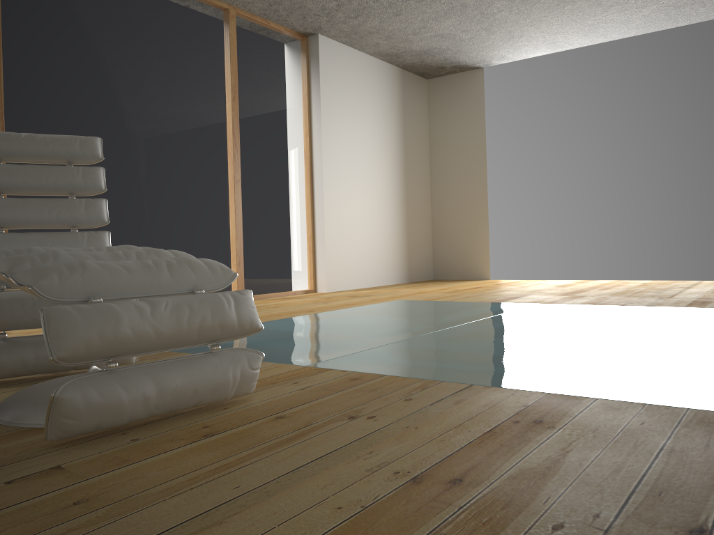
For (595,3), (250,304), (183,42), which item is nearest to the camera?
(250,304)

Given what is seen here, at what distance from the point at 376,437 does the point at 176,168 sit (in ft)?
12.3

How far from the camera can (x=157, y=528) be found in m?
0.91

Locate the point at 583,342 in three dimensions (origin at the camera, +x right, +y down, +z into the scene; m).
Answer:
(0.91, 0.38, 2.48)

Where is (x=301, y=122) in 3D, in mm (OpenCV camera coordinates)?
(-523, -1196, 5829)

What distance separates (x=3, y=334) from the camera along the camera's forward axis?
2.02 metres

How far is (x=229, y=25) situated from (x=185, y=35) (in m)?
0.48

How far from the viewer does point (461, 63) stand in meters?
6.91

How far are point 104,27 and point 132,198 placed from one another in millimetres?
1161

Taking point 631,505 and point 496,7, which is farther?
point 496,7

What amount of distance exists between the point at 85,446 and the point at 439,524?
820 millimetres

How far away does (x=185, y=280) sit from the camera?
64.8 inches

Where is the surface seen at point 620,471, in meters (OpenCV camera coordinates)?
(0.46, 0.39, 1.08)

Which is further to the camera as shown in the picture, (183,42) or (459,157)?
(459,157)

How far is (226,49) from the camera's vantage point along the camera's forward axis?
5.08m

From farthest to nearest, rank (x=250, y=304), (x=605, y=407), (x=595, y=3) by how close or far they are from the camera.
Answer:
(x=595, y=3), (x=250, y=304), (x=605, y=407)

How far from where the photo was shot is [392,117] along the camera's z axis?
22.5 ft

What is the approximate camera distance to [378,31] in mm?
5830

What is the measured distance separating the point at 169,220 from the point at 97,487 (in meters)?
3.67

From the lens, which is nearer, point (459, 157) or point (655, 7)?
point (655, 7)

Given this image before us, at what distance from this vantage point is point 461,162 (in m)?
7.30

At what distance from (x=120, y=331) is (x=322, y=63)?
4.91 metres

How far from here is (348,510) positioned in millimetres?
955
